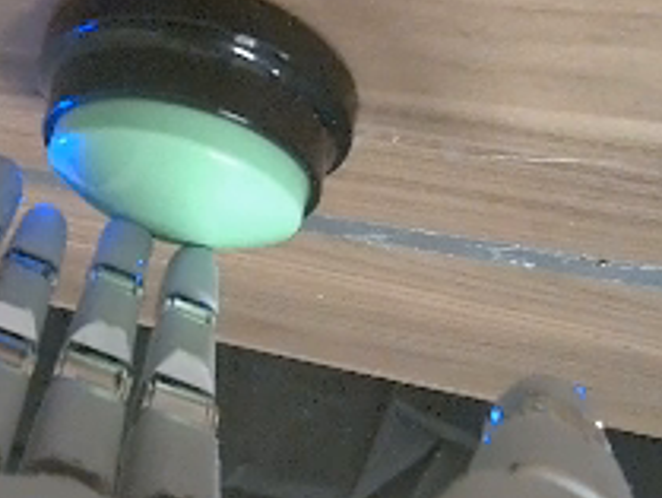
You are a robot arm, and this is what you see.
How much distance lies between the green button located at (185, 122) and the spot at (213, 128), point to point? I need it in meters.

0.006 meters

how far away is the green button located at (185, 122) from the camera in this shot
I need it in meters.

0.144 meters

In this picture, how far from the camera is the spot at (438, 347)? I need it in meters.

0.402 meters

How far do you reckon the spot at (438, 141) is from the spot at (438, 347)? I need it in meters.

0.213 meters

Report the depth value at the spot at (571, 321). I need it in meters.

0.325 meters

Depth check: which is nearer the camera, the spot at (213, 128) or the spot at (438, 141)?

the spot at (213, 128)

